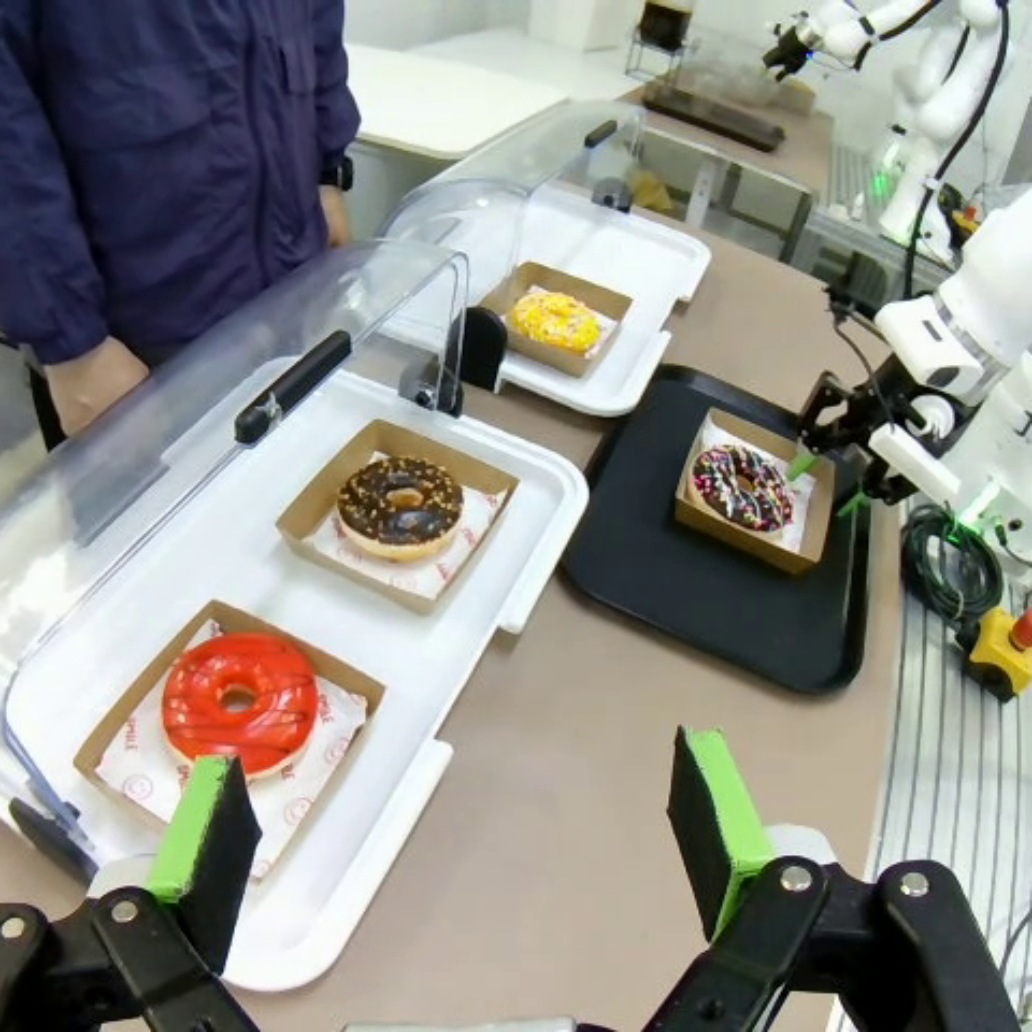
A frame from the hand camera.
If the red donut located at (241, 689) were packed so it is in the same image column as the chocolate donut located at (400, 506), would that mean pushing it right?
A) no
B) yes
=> B
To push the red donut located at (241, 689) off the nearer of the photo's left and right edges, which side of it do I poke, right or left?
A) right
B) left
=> A
